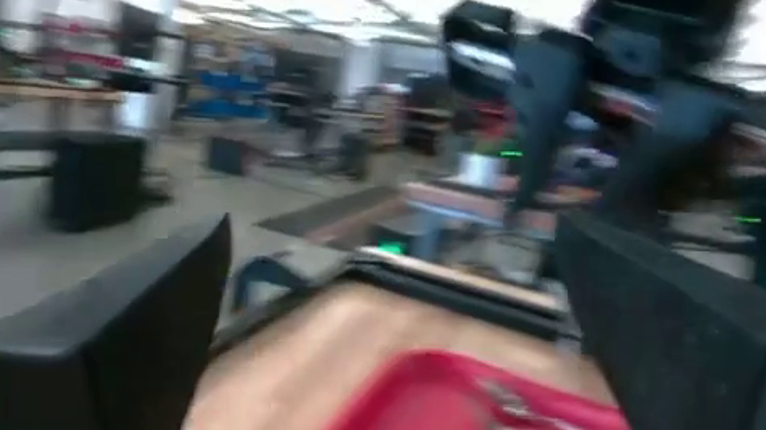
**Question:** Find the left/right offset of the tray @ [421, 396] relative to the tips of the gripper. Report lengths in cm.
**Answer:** Right by 5.3 cm.

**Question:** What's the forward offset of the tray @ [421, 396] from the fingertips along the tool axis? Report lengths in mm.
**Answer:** 274 mm.

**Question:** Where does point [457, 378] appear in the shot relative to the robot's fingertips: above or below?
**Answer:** Below.

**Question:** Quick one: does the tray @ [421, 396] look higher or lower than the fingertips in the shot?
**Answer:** Lower.

